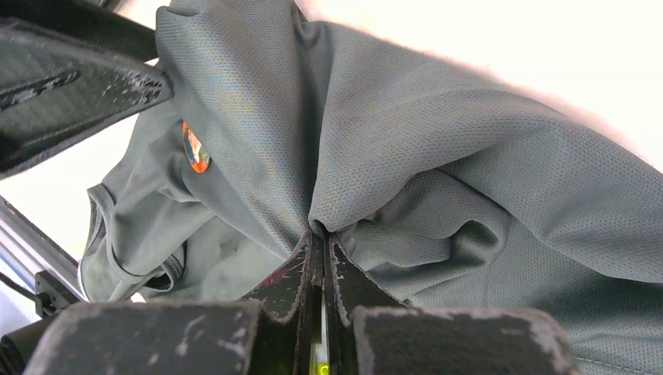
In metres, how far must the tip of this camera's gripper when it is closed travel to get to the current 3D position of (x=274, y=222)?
0.023

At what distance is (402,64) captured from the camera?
15.7 cm

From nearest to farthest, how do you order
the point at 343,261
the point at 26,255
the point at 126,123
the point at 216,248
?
1. the point at 343,261
2. the point at 216,248
3. the point at 126,123
4. the point at 26,255

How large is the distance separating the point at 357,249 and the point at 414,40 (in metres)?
0.107

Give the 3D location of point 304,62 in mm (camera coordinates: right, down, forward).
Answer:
(-14, -64, 170)

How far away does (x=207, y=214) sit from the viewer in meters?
0.225

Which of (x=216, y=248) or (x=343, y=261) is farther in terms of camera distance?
(x=216, y=248)

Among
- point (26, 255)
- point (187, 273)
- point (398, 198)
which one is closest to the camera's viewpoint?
point (398, 198)

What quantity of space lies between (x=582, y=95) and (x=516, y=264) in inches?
3.03

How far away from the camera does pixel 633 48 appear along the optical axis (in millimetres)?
128

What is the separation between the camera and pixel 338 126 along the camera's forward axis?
139 millimetres

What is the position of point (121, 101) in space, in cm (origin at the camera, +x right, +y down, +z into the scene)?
(-9.2, -3.9, 14.6)

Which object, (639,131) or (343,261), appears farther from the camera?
(639,131)

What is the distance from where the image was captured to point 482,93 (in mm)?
131

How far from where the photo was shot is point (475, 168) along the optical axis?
0.474ft

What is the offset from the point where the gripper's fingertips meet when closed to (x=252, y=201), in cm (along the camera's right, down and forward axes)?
(-3.3, -1.5, 0.7)

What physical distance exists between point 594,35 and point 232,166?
161 millimetres

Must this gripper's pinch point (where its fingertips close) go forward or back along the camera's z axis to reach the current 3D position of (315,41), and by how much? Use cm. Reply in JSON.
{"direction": "forward", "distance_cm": 2.8}

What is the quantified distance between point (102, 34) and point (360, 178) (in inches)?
6.72

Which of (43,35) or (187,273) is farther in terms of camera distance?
(187,273)

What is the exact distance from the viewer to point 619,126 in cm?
13.4

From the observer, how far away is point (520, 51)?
0.478 feet

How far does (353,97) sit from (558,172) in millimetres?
86

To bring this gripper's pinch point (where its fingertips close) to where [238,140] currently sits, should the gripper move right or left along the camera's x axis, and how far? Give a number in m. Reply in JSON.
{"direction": "left", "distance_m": 0.037}

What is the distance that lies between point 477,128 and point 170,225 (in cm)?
19.7

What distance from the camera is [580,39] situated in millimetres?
135

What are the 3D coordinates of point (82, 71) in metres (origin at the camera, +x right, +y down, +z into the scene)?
(-0.099, -0.047, 0.132)
